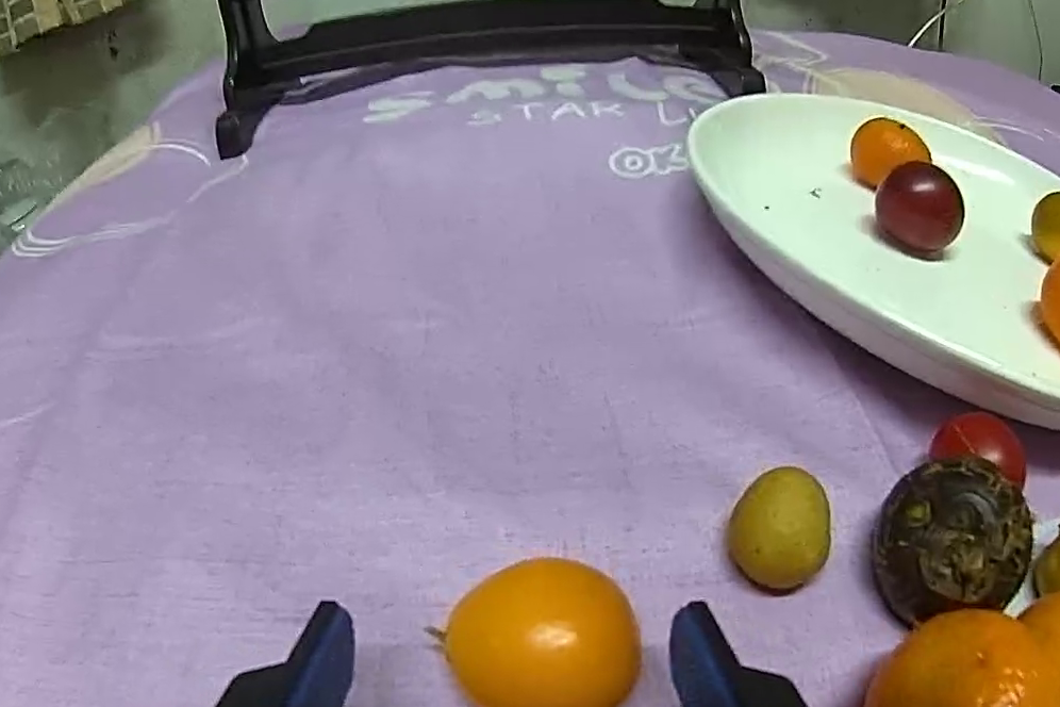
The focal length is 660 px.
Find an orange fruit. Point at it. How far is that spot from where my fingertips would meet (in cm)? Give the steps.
Where the fingertips would meet: at (508, 614), depth ≈ 13.1 cm
Orange fruit: at (541, 645), depth ≈ 11.4 cm
Ahead = object depth - fingertip depth = 11.4 - 13.1 = -1.7 cm
Right of the fingertips ≈ 0.6 cm
Down from the fingertips ≈ 0.1 cm
Distance = √(ahead² + right² + down²) = √((-1.7)² + 0.6² + 0.1²) = 1.8 cm
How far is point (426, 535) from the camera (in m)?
0.16
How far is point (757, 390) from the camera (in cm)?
19.1
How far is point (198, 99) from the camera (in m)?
0.44
